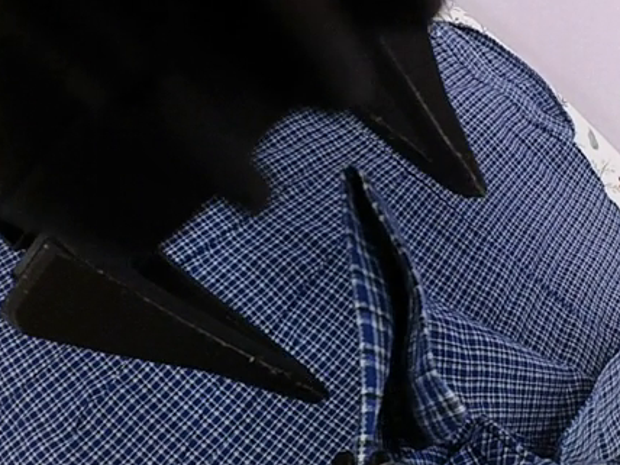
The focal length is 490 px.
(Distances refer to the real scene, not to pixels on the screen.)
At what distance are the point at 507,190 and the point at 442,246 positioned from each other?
0.284 ft

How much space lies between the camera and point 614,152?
1.394ft

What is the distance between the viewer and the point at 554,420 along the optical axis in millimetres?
256

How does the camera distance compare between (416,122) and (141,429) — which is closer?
(416,122)

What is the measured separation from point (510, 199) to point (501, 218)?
0.076 ft

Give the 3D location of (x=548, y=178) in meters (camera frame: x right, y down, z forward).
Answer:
(0.197, -0.044, 0.375)

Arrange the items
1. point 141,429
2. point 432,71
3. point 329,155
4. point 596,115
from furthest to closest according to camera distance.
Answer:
point 596,115, point 329,155, point 141,429, point 432,71

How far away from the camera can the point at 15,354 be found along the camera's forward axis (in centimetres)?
23.6

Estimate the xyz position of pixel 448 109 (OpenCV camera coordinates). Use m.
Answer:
(0.033, -0.030, 0.114)

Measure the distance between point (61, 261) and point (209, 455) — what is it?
18.5 centimetres

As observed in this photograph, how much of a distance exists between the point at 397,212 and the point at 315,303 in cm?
9.0

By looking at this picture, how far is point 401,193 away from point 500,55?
215 millimetres

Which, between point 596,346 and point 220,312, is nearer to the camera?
point 220,312

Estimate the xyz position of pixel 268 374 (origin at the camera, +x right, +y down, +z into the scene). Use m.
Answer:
(-0.010, 0.033, 0.111)

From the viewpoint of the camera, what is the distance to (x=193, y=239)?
29.3 centimetres

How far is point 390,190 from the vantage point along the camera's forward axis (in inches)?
13.25

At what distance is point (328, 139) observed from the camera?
0.352 meters

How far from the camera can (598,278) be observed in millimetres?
334

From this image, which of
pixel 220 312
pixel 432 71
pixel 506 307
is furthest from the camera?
pixel 506 307

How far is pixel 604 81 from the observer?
42.0cm

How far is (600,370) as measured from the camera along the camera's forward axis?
293mm

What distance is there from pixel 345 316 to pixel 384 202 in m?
0.087

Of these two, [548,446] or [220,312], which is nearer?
[220,312]
